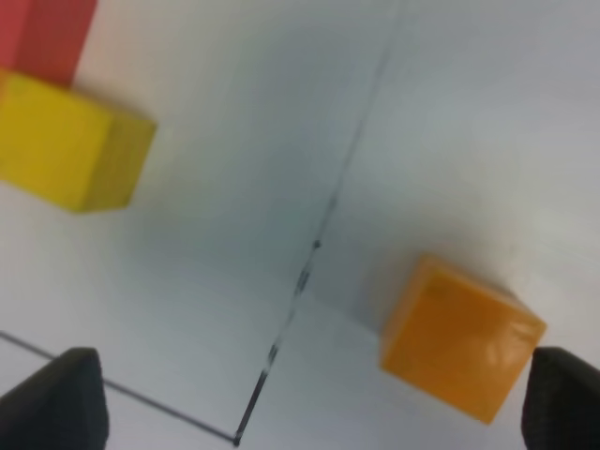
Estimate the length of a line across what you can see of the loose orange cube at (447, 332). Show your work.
Real span ≈ 5.1 cm
Edges: (396, 305), (520, 371)
Span in the image = √((520 − 396)² + (371 − 305)²) = 140 px
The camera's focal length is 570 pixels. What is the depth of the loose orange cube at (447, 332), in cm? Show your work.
Distance from the camera = focal length × real span ÷ span in the image = 570 × 5.1 ÷ 140 = 20.8 cm
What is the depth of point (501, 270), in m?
0.229
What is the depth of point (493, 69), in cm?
22.1
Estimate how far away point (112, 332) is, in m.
0.267
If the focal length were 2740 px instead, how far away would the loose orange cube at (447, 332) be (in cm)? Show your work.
Distance from the camera = focal length × real span ÷ span in the image = 2740 × 5.1 ÷ 140 = 99.8 cm
